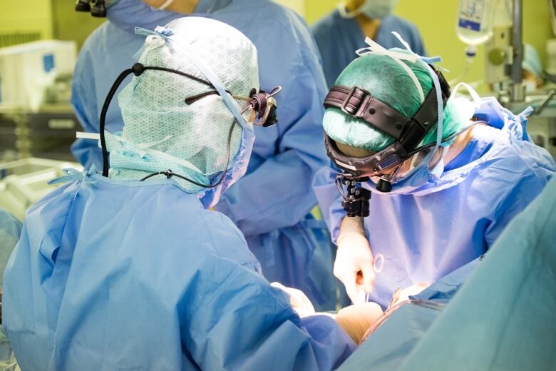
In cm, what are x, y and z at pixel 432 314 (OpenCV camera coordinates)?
(21, 18, 87)

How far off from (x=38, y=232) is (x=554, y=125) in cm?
167

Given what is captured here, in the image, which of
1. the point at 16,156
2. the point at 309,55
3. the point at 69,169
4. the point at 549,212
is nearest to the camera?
the point at 549,212

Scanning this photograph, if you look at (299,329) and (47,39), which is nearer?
(299,329)

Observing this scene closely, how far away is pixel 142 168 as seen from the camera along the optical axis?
1240mm

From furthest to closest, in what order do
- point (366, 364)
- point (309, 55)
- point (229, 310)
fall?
point (309, 55), point (229, 310), point (366, 364)

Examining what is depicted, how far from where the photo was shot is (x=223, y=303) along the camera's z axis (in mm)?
1071

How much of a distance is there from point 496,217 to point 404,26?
1.81 meters

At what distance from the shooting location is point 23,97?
410 cm

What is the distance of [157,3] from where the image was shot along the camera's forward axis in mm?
1818

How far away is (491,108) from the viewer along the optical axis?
157 centimetres

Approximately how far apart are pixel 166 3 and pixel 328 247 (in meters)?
0.93

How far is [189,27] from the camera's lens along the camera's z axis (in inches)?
52.1

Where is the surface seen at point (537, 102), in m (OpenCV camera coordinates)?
(0.87, -0.28, 2.10)

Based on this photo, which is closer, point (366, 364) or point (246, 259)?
point (366, 364)

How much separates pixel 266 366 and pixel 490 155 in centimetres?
73

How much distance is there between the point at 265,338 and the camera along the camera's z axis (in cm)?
110

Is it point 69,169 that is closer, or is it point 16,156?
point 69,169

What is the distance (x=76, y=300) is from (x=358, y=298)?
76cm

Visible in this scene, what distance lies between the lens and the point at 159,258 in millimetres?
1082

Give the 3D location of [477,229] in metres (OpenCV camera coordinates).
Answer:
(0.46, 0.10, 1.44)

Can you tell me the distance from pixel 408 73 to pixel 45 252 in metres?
0.81

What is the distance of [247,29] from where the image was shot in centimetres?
185
